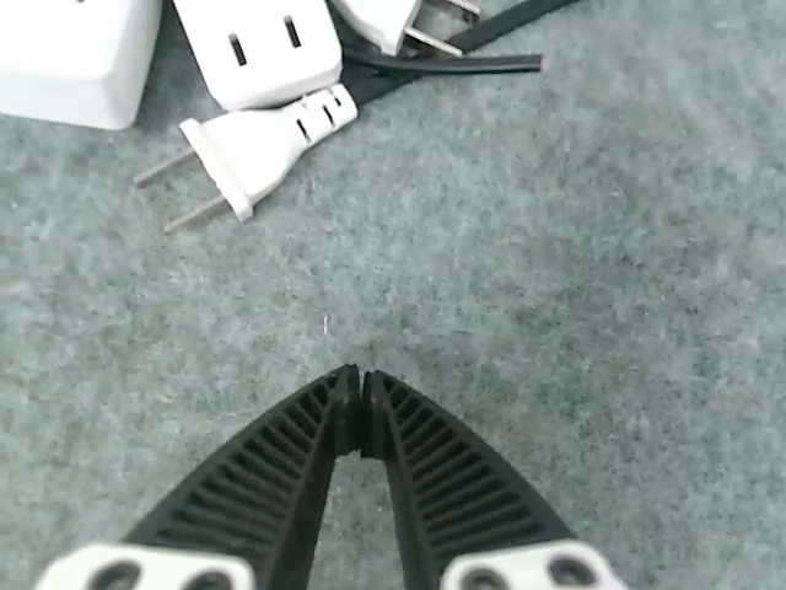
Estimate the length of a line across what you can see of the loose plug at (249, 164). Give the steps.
Real size ≈ 2.0 cm
Edges: (238, 112), (258, 200)
Size in the image = √((258 − 238)² + (200 − 112)²) = 90 px
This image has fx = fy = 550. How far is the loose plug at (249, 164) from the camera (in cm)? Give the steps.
Distance = focal length × real size / size in the image = 550 × 2.0 / 90 = 12.2 cm
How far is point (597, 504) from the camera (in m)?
0.14
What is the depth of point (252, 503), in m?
0.09
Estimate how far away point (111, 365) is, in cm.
12.8
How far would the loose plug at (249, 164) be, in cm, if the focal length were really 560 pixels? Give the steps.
Distance = focal length × real size / size in the image = 560 × 2.0 / 90 = 12.4 cm
